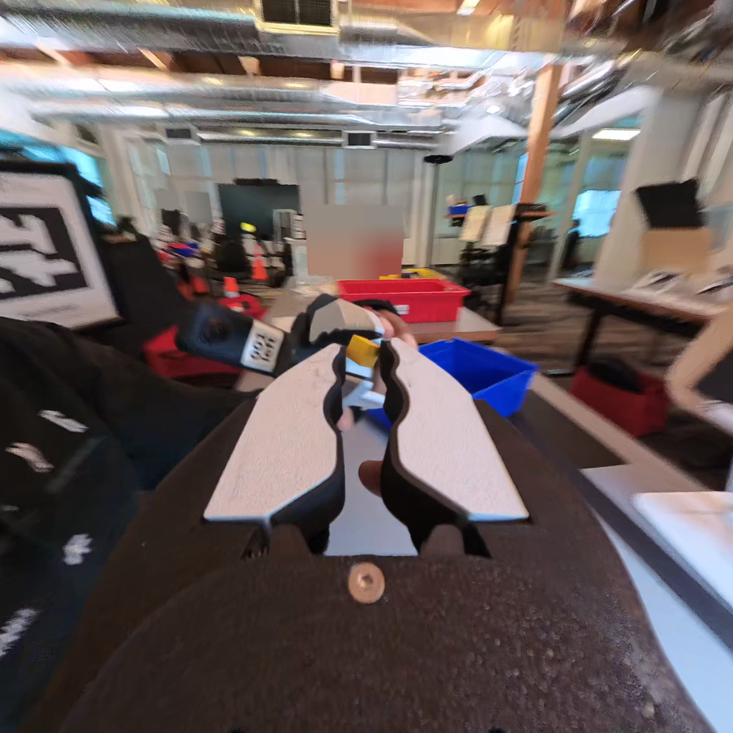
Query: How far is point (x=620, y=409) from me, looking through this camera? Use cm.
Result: 169.6 centimetres
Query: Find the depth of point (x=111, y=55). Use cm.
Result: 413.5 centimetres
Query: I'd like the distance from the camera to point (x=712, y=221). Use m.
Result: 2.247 metres
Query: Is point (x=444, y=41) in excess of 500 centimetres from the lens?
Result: No
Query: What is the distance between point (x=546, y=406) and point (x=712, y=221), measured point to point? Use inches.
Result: 114.3 inches
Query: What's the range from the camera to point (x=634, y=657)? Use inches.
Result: 1.8 inches
